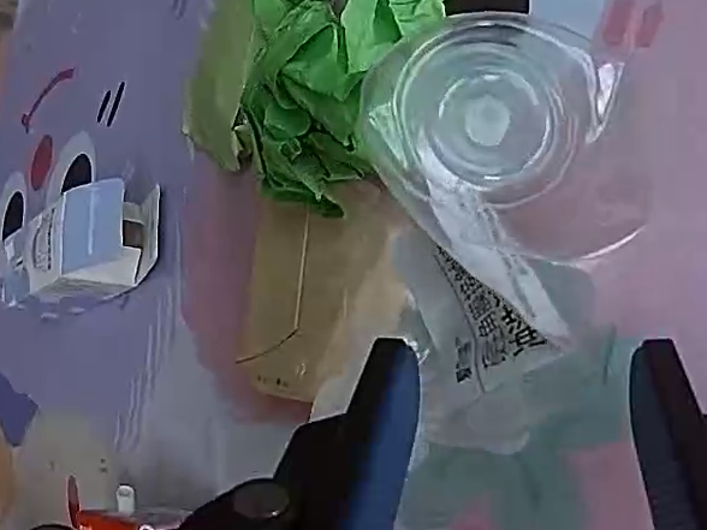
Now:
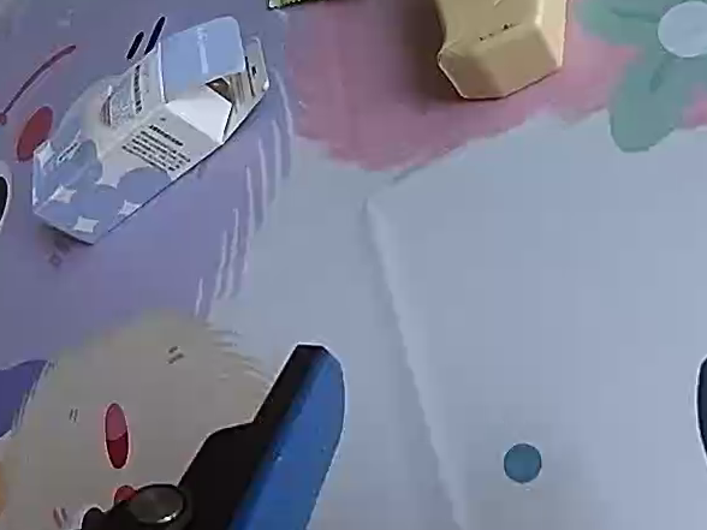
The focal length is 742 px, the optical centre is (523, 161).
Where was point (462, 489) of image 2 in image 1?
out of view
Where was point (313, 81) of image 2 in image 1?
[195, 255]
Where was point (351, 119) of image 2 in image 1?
[215, 325]
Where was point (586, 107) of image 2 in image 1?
hidden
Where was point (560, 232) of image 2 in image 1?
out of view
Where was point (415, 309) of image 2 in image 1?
out of view
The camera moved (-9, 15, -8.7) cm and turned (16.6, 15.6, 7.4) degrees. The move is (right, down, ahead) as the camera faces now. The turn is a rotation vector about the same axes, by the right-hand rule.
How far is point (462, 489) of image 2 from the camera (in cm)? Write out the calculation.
Same point in image 1: out of view, so can't triangulate
Depth by eye ≈ 18.9 cm
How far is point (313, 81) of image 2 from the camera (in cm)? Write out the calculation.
Same point in image 1: (195, 255)
Lens distortion: too large to triangulate
Depth by eye ≈ 27.7 cm
